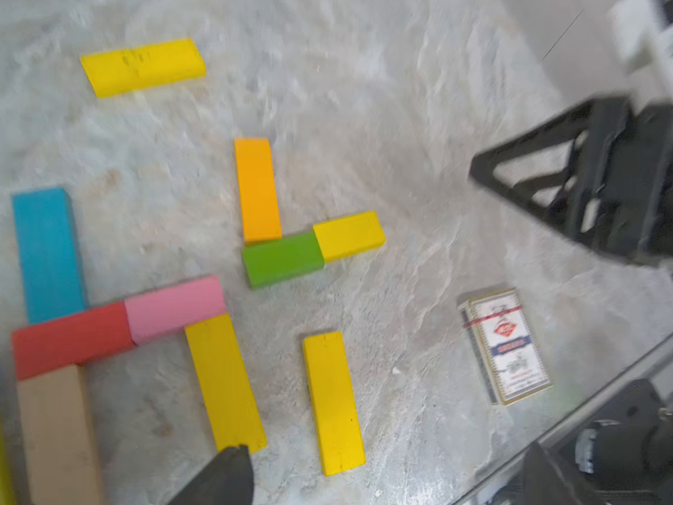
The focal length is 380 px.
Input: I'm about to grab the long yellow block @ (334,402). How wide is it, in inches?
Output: Around 1.2 in, I'd say.
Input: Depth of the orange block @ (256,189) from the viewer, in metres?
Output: The orange block @ (256,189) sits about 0.323 m away.
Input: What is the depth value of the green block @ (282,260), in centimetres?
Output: About 30.9 cm.
